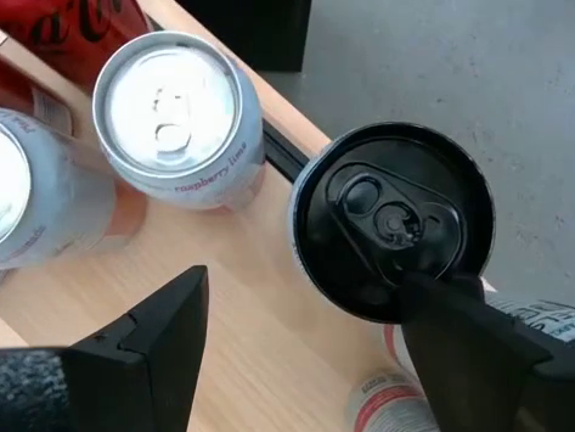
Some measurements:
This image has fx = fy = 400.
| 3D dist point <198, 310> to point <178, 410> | 21mm |
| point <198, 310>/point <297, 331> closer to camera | Point <198, 310> |
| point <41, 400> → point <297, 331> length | 225mm |
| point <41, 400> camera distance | 36mm |
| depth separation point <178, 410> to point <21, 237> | 61mm |
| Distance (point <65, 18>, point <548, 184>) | 1294mm |
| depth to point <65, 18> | 167mm |
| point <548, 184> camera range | 1141mm |
